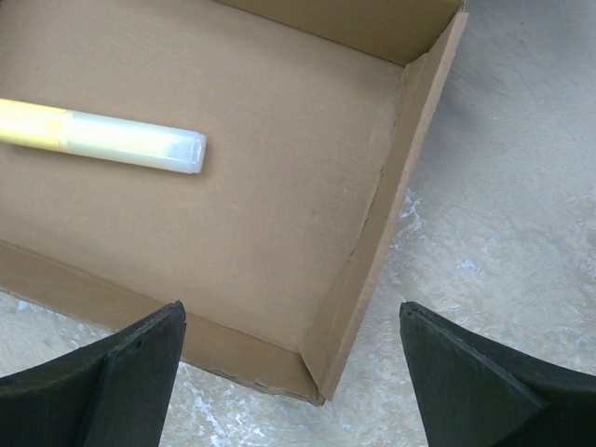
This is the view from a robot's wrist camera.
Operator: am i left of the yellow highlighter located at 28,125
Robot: Nope
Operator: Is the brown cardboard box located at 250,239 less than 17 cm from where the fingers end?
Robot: Yep
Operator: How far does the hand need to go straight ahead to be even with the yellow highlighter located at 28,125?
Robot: 10.7 cm
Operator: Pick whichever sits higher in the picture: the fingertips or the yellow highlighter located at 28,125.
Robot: The yellow highlighter located at 28,125
